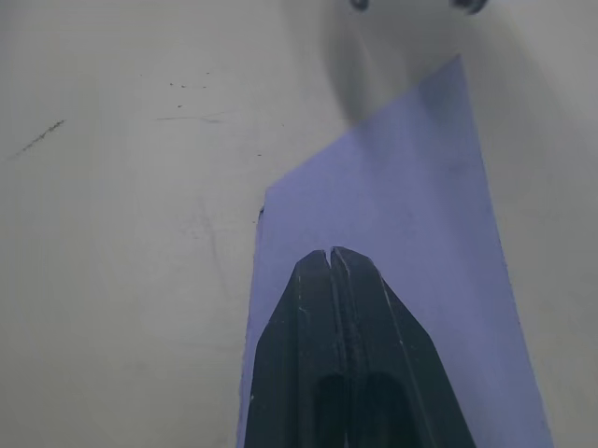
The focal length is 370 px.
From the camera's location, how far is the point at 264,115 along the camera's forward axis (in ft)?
0.432

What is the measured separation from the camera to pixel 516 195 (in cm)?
11.9

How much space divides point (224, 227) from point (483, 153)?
0.091m

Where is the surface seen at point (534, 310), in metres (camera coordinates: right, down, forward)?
(0.066, 0.025, 0.101)

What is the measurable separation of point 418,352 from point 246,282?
0.063m

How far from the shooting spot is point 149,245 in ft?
0.342

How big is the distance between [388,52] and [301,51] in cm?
3.5

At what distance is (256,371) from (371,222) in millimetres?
63

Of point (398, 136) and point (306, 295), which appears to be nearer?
point (306, 295)

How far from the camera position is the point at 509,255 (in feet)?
0.368

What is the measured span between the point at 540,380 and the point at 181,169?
0.392ft

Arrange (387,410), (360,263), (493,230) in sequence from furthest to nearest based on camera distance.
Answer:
(493,230) > (360,263) > (387,410)

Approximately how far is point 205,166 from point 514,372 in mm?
106

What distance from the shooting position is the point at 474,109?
13.4 cm

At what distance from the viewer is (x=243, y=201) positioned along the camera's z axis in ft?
0.377

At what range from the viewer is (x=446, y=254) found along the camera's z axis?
105 millimetres

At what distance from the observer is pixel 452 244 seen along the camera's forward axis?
10.7cm

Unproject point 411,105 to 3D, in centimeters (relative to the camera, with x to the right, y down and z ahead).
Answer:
(3.9, -4.0, 12.8)

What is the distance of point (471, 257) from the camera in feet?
0.346

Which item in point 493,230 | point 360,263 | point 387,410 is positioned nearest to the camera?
point 387,410

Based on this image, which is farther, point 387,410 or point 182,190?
point 182,190

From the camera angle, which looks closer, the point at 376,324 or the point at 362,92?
the point at 376,324

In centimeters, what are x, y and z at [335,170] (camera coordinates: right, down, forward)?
(1.2, -1.6, 11.8)
